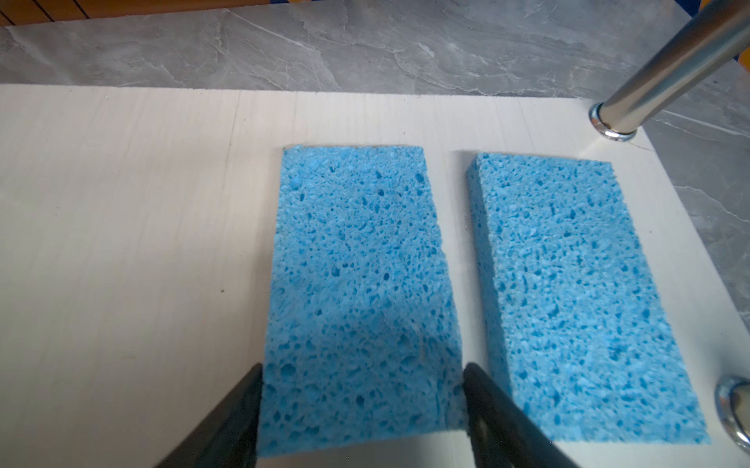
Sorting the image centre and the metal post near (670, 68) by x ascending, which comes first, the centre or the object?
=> the centre
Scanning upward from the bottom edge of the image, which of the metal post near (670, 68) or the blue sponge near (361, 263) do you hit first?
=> the blue sponge
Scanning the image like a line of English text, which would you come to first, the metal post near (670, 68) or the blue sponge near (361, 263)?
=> the blue sponge
